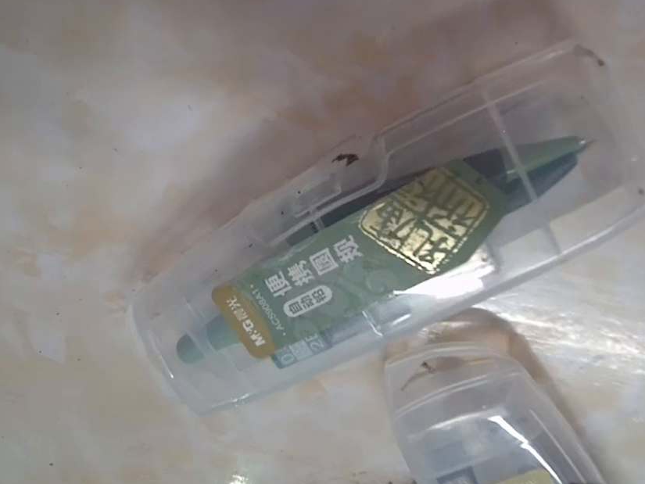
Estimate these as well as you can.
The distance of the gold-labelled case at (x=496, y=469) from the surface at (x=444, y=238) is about 9 cm.
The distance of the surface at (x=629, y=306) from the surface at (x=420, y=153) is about 7 cm.
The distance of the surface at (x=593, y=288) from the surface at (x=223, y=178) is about 10 cm.
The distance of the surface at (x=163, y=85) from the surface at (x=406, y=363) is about 10 cm.
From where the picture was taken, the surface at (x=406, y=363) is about 15 cm away.
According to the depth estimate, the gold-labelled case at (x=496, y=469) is 16 cm from the camera.
